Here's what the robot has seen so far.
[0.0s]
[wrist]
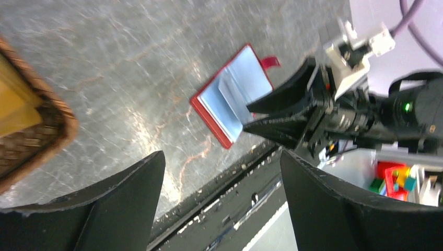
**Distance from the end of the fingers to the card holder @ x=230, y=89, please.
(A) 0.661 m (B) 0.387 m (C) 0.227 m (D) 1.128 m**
(C)

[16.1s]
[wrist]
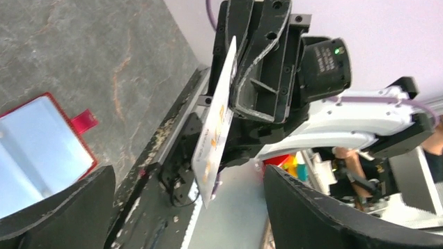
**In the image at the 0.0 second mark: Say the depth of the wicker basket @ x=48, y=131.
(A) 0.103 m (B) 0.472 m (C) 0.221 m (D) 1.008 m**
(C)

